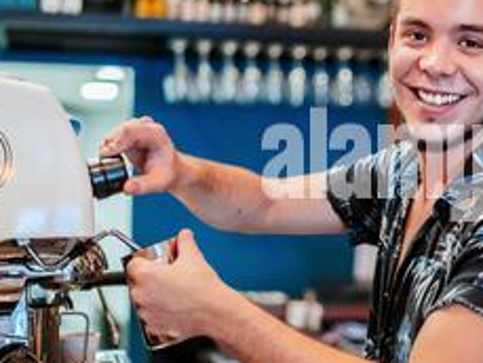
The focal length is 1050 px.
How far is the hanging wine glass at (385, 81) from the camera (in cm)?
274.6
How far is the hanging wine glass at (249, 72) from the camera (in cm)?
214.1
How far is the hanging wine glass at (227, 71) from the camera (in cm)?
224.7
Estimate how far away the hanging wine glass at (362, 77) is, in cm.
241.2
